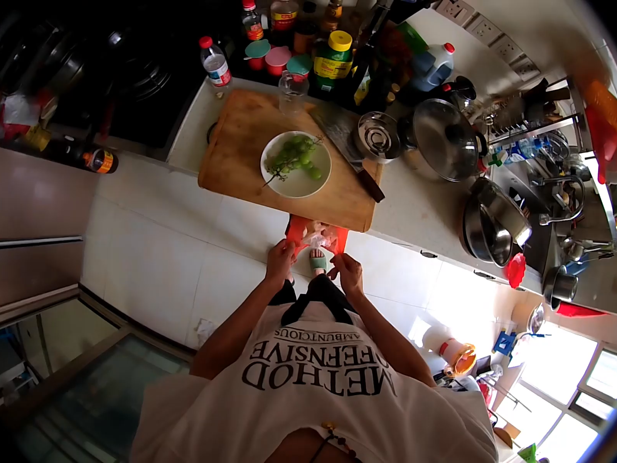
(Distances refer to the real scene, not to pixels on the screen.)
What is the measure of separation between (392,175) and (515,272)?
74.7cm

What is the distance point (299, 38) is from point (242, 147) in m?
0.357

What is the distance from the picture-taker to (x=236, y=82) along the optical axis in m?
0.596

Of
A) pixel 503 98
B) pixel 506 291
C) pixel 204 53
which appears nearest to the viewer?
pixel 204 53

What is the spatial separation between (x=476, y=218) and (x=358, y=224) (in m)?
0.361

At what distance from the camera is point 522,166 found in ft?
2.433

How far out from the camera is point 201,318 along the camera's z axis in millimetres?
1338

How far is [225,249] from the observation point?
153.7 centimetres

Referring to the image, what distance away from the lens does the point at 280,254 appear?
547 millimetres

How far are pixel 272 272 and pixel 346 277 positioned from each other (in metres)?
0.168

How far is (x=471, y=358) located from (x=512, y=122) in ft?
5.594

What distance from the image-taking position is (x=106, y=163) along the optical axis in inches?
45.09

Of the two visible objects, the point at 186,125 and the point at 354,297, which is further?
the point at 186,125

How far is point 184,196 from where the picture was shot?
4.696 feet

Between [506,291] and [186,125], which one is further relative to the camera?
[506,291]

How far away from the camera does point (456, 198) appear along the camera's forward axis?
2.182 feet

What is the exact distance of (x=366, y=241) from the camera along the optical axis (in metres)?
1.530

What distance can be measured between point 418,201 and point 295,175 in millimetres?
403

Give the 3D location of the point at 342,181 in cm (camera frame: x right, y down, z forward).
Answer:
(9.0, -13.2, 61.7)

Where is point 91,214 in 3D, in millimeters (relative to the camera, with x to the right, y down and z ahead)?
(-1795, -124, 1344)

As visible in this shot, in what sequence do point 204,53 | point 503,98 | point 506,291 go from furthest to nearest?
point 506,291 → point 503,98 → point 204,53

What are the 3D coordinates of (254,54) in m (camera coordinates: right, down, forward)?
(-0.155, -0.514, 0.533)

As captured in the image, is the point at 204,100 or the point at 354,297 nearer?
the point at 354,297
